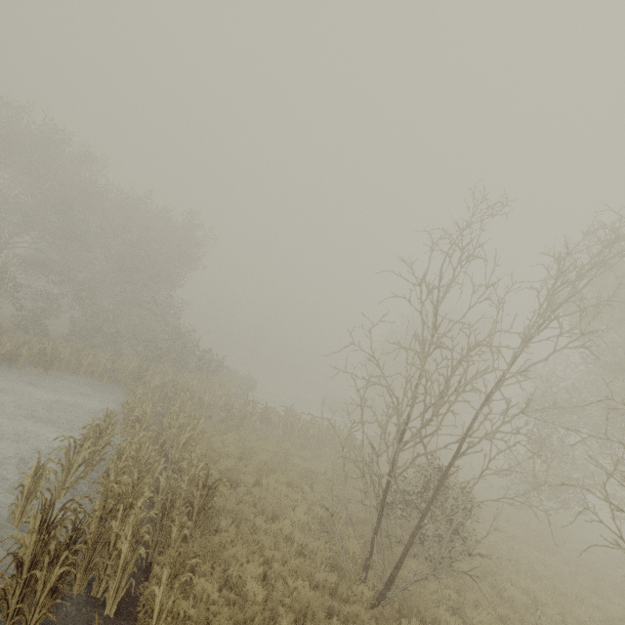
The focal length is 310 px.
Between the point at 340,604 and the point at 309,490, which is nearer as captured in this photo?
the point at 340,604

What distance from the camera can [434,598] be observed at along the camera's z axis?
7.88m

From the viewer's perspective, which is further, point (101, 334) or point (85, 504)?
point (101, 334)

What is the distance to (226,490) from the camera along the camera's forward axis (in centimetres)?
977

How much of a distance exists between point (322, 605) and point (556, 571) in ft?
37.1

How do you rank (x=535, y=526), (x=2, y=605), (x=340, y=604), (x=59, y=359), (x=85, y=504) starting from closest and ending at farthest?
(x=2, y=605) → (x=340, y=604) → (x=85, y=504) → (x=535, y=526) → (x=59, y=359)

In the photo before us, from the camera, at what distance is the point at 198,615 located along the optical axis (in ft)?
18.5

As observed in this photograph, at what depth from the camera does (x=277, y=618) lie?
6191 millimetres

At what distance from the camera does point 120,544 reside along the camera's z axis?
574 centimetres

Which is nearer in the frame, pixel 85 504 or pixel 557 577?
pixel 85 504

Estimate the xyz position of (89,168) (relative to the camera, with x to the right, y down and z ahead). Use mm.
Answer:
(-18911, -12208, 26484)

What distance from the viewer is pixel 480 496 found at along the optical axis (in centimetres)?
2047

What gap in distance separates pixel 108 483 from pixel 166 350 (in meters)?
23.2

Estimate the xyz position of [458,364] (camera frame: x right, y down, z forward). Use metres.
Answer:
(3.72, 1.33, 7.95)

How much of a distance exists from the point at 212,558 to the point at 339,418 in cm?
3209

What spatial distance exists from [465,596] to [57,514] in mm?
9893

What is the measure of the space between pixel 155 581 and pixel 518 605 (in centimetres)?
932

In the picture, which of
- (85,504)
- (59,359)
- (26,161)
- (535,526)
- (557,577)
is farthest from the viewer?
(26,161)

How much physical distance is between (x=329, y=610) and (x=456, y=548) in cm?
651

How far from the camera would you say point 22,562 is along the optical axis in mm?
4668

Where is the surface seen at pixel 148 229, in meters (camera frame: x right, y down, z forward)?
(-14.81, -7.47, 28.30)
